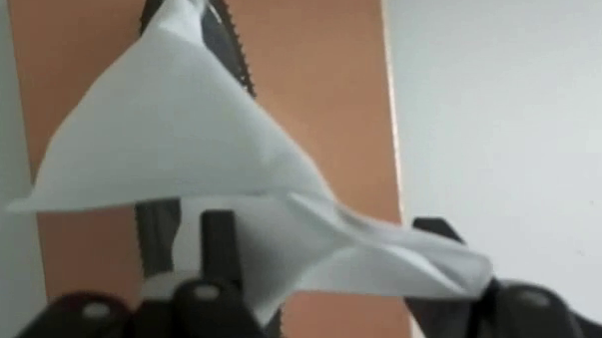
For this image, determine the depth of pixel (x=586, y=191).
roughly 0.329 meters

Give the pixel coordinates of a white tissue.
(x=164, y=126)

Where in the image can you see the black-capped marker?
can't see any black-capped marker

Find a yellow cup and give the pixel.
not in this picture

